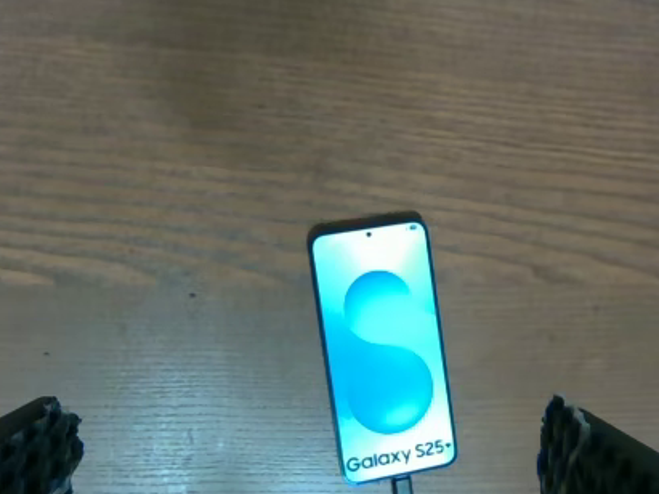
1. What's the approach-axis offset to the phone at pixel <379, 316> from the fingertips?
19.8 centimetres
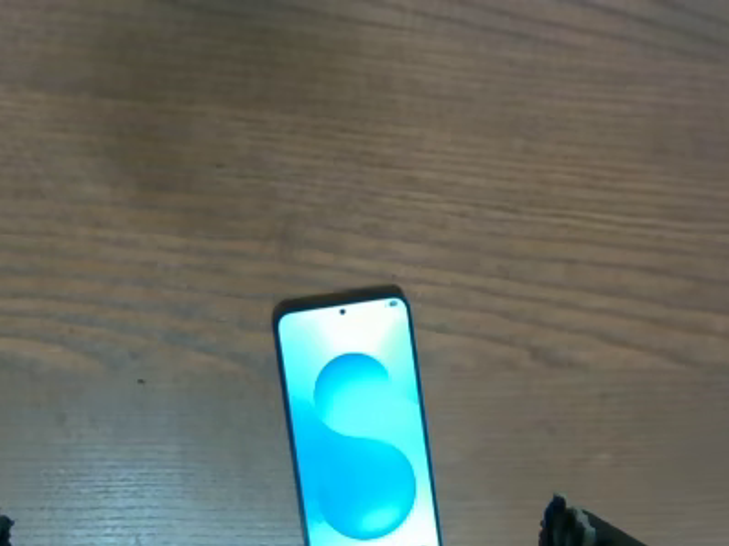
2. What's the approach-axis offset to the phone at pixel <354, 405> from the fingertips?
19.8 centimetres
